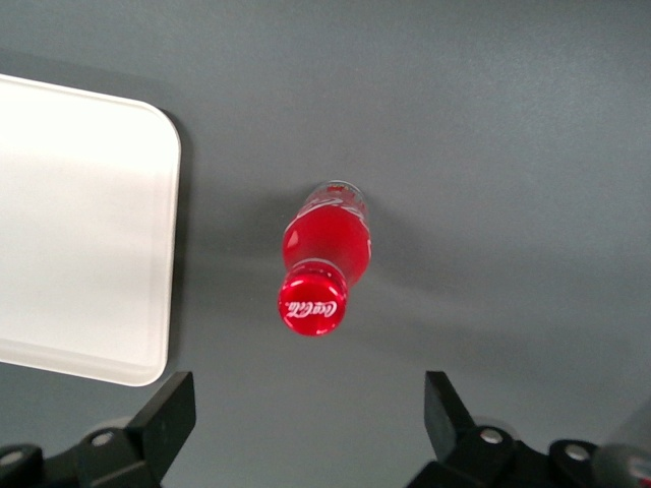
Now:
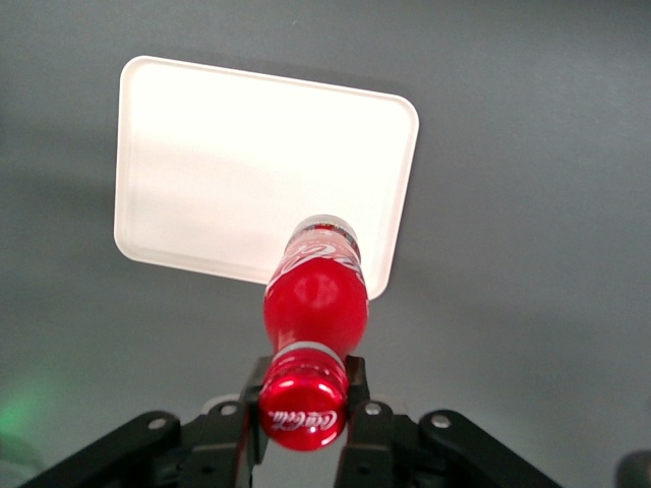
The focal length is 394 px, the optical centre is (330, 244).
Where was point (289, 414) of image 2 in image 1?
moved
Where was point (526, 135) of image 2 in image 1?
[351, 162]
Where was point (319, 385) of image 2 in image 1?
moved
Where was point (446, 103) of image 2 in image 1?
[226, 110]
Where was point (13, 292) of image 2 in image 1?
out of view
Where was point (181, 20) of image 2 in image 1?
out of view
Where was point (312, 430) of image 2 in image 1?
moved
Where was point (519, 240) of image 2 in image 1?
[350, 311]
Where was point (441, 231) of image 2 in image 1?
[239, 296]
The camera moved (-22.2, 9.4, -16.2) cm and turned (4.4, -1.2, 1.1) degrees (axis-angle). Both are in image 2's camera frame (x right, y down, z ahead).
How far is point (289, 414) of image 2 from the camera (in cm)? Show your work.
Same point in image 1: it moved, so can't triangulate
Estimated depth ≈ 11.6 cm
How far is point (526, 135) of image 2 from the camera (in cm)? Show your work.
Same point in image 1: (351, 162)
Lens distortion: small
Corrected for the turn = (351, 162) rotated by (-4.4, 1.2, -1.1) degrees = (358, 193)
Shift in x = 358 - 526 = -168 px
Pixels from centre = 358 - 330 = 28 px
Depth = (focal length × move right - pixels from centre × move ahead) / shift = (394 × (-22.2) - 28 × (-16.2)) / (-168) = (-8746.8 - (-453.6)) / (-168) = -8293.2 / (-168) = 49.4 cm
